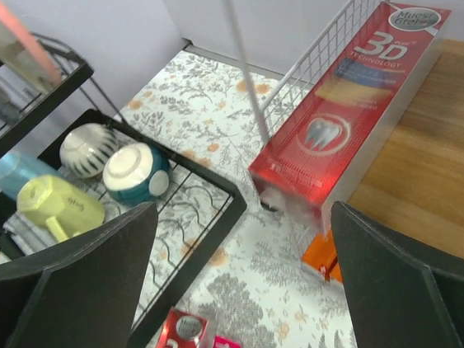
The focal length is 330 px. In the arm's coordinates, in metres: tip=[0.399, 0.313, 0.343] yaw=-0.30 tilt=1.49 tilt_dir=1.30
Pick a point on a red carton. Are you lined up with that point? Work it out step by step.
Red carton: at (314, 162)
Going straight down, the gripper lands at: (311, 327)
Error right in the image: about 0.034 m
Error up in the image: about 0.048 m
Image right, in the arm's axes = (cos(yaw), sin(yaw)) = (cos(-0.30), sin(-0.30)) = (0.955, -0.296)
Image up, in the arm's axes = (-sin(yaw), cos(yaw)) = (0.296, 0.955)
Move = error right * image right + error up * image up = 0.034 * (0.955, -0.296) + 0.048 * (0.296, 0.955) = (0.047, 0.036) m
New position = tip + move = (0.399, 0.313) + (0.047, 0.036) = (0.446, 0.349) m
Distance to move = sqrt(0.047^2 + 0.036^2) = 0.059 m
Lined up (within 0.02 m)? 0.059 >= 0.02, so no
